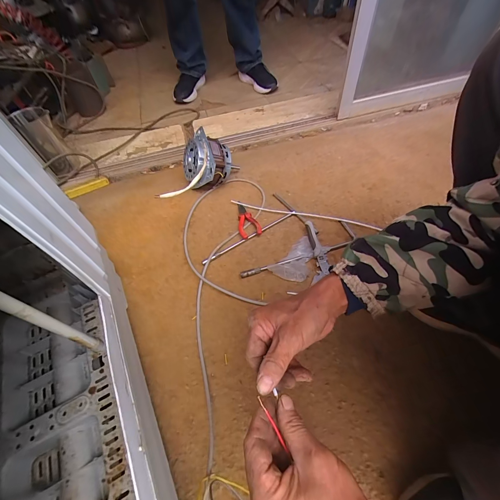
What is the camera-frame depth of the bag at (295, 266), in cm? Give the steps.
Opposite edges: (270, 271), (307, 236)
True size across the view ≈ 11.8 cm
Size in pixels = √((307 - 270)² + (271 - 236)²) = 51 px
Focal length ≈ 260 px
Distance from the camera = focal length · true size / size in pixels = 260 · 11.8 / 51 = 60.2 cm
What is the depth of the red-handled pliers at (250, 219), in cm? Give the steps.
Opposite edges: (237, 204), (247, 238)
True size across the view ≈ 9.4 cm
Size in pixels = √((247 - 237)² + (238 - 204)²) = 35 px
Distance from the camera = focal length · true size / size in pixels = 260 · 9.4 / 35 = 69.8 cm
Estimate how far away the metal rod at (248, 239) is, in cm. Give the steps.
Opposite edges: (201, 264), (292, 213)
True size across the view ≈ 26.7 cm
Size in pixels = √((292 - 201)² + (264 - 213)²) = 104 px
Distance from the camera = focal length · true size / size in pixels = 260 · 26.7 / 104 = 66.8 cm
